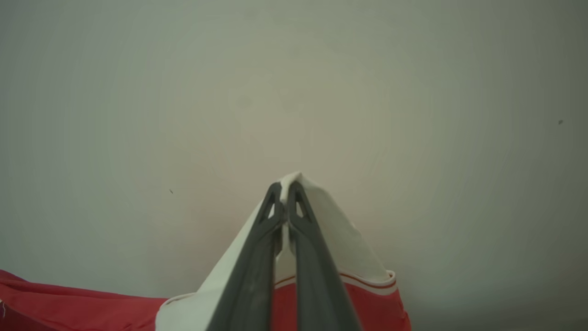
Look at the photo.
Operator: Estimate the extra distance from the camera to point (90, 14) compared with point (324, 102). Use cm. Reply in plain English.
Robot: 5.5 cm.
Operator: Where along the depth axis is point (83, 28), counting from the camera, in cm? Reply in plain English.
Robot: About 35.3 cm from the camera.
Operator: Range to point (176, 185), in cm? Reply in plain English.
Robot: Approximately 35.3 cm.
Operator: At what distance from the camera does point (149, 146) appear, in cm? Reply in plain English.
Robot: The depth is 33.7 cm.
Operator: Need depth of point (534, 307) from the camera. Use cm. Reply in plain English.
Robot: 36.0 cm from the camera.
